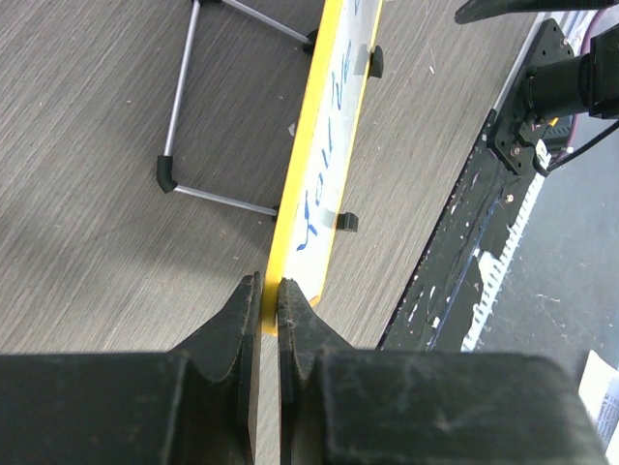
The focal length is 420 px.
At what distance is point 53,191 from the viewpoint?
25.4 centimetres

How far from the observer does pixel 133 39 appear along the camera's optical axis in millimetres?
278

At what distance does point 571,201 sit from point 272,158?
461 mm

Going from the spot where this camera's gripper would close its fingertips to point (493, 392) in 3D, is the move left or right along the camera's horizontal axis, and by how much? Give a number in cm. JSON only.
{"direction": "right", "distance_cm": 3.0}

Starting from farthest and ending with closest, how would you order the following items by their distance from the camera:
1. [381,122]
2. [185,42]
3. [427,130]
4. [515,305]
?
[515,305] > [427,130] > [381,122] > [185,42]

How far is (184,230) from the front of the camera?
0.991ft

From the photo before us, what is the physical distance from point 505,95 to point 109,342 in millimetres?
496

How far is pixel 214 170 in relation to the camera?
1.031ft

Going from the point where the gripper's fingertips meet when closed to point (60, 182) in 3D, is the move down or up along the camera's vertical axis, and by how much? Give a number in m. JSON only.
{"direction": "up", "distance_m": 0.051}

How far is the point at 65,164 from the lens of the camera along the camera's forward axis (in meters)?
0.257

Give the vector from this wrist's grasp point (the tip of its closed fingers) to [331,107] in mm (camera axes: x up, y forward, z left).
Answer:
(71, 27, -24)

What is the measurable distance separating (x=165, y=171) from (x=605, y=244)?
25.71 inches

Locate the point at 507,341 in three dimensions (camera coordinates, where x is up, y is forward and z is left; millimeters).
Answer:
(-132, 524, -238)

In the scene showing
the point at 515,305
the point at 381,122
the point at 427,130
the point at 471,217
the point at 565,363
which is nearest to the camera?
the point at 381,122

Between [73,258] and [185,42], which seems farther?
[185,42]

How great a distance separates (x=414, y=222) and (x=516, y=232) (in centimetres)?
17.3

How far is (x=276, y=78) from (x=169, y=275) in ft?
0.587

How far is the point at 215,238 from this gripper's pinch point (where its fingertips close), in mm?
177

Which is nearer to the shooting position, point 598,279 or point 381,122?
point 381,122

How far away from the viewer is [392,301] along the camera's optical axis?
0.421 metres

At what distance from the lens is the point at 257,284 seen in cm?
13.4

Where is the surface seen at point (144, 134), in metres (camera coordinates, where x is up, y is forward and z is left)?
(0.069, 0.284, 0.116)

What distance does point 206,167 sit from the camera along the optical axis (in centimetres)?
31.0

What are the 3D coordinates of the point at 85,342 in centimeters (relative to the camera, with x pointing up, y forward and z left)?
(-7.4, 26.7, 15.0)

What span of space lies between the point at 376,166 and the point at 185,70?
19.4cm

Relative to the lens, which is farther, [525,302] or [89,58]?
[525,302]

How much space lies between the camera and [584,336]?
626 mm
